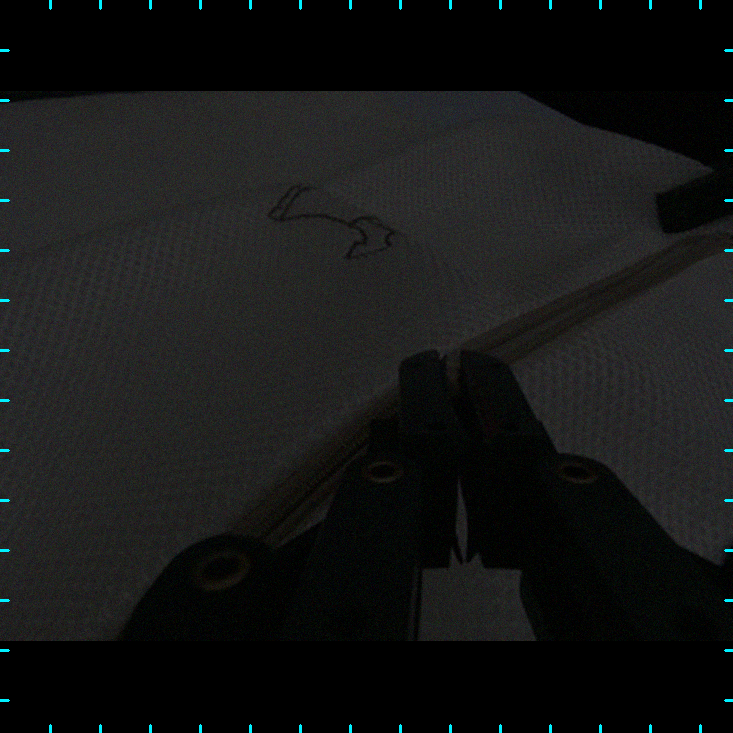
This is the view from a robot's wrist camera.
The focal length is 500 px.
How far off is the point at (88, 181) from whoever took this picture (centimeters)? roughly 30.5cm
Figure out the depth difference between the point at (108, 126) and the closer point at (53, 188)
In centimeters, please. roughly 5.1cm
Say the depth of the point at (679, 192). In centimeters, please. roughly 24.4cm
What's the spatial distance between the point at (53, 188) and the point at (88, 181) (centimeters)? roughly 1.8cm
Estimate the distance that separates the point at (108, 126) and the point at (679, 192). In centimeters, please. roughly 35.8cm
